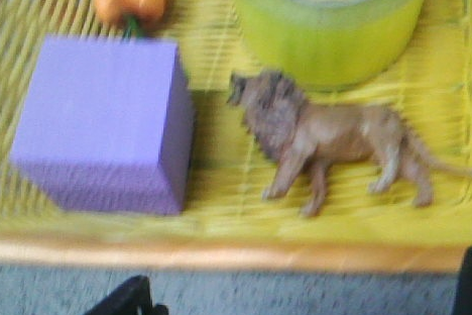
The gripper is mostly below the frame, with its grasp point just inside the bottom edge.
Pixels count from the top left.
TCP to the tape along tool axis - 6 inches
forward distance from fingertips along the gripper's axis to the purple sponge - 4 inches
lateral correction for the purple sponge - left
the tape lateral side relative to the gripper - right
